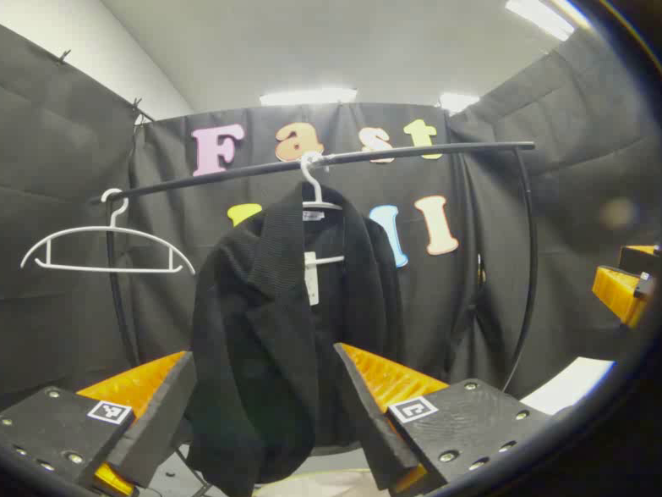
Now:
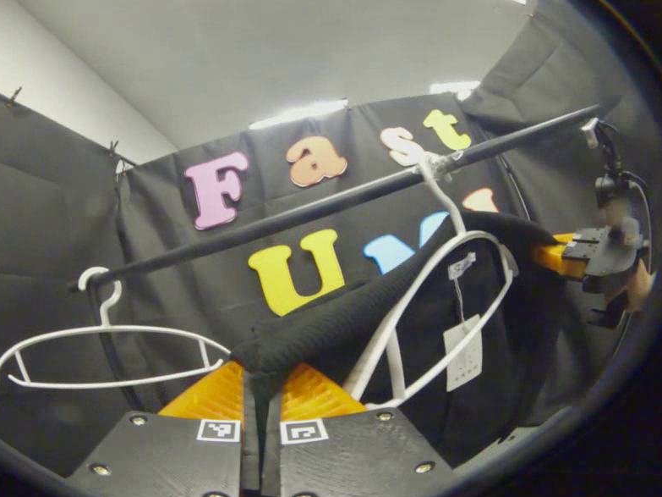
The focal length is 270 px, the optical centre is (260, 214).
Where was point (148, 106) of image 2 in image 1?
[174, 66]
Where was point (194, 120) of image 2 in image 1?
[213, 85]
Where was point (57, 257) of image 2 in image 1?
[80, 186]
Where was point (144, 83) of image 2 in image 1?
[174, 46]
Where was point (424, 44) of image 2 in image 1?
[444, 56]
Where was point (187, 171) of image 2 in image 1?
[194, 132]
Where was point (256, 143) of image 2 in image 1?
[254, 119]
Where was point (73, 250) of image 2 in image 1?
[93, 182]
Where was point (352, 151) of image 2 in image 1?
[331, 141]
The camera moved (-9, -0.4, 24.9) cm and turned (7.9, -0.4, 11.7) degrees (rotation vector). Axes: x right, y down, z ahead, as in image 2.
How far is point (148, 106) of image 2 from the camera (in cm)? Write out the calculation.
Same point in image 1: (174, 66)
Lens distortion: too large to triangulate
Depth ≈ 206.8 cm
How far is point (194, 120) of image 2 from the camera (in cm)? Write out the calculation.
Same point in image 1: (213, 85)
Lens distortion: too large to triangulate
Depth ≈ 237.1 cm
